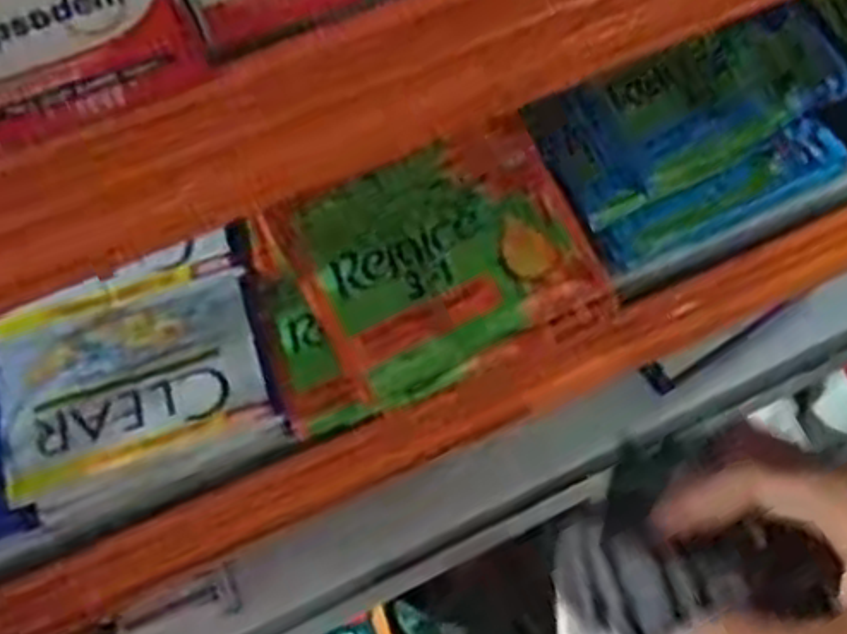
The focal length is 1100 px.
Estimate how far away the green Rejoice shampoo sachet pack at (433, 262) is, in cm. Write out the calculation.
Edges: (255, 263), (533, 139)
Real span ≈ 10.4 cm
Span in pixels = √((533 − 255)² + (263 − 139)²) = 304 px
Depth = focal length × real span ÷ span in pixels = 1100 × 10.4 ÷ 304 = 37.6 cm
